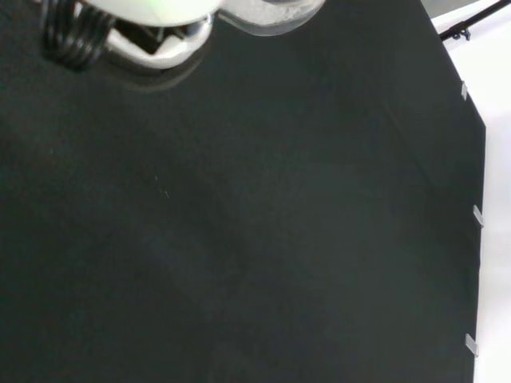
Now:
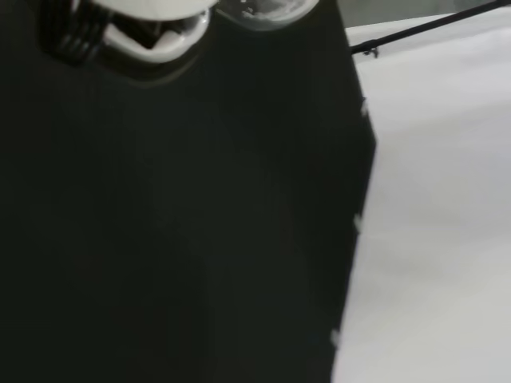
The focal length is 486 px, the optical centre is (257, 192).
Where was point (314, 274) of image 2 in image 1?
[436, 272]
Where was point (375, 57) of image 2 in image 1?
[467, 39]
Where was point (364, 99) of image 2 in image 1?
[462, 82]
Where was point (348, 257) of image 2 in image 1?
[473, 253]
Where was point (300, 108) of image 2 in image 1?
[390, 98]
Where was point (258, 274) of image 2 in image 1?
[370, 274]
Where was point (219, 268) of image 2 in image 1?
[326, 269]
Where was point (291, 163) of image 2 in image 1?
[389, 156]
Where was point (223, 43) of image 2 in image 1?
[297, 40]
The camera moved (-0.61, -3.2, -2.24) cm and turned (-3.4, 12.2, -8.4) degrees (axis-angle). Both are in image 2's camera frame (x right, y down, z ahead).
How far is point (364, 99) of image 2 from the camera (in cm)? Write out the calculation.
In image 1: (462, 82)
Lens distortion: small
Corrected for the turn = (462, 82) rotated by (3.4, -12.2, 8.4) degrees = (366, 82)
Parallax in y = 82 - 99 = -17 px
Pixels from centre = 82 - 192 = -110 px
Depth = (focal length * move down - pixels from centre * move ahead) / parallax = (486 * (-3.2) - (-110) * (-2.24)) / (-17) = (-1555.2 - 246.4) / (-17) = -1801.6 / (-17) = 106.0 cm
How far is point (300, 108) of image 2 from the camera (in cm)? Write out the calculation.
In image 1: (390, 98)
Lens distortion: small
Corrected for the turn = (390, 98) rotated by (3.4, -12.2, 8.4) degrees = (299, 84)
Parallax in y = 84 - 108 = -24 px
Pixels from centre = 84 - 192 = -108 px
Depth = (focal length * move down - pixels from centre * move ahead) / parallax = (486 * (-3.2) - (-108) * (-2.24)) / (-24) = (-1555.2 - 241.92) / (-24) = -1797.12 / (-24) = 74.9 cm
